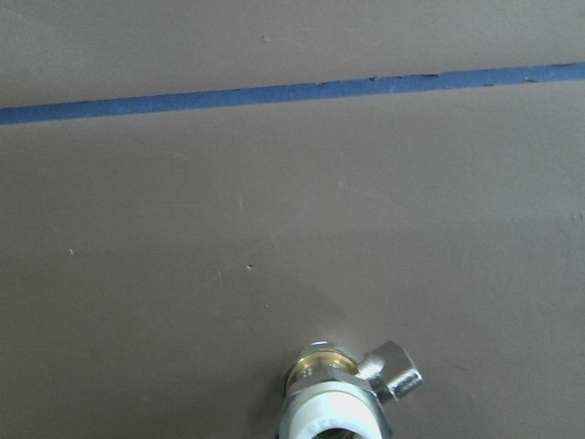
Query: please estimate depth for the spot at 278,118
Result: ~244 mm
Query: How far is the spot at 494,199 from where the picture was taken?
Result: ~237 mm
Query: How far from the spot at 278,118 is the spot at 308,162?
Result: ~31 mm
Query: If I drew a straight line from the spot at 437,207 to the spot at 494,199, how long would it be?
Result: ~32 mm
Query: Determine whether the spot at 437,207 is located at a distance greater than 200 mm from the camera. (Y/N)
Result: Y
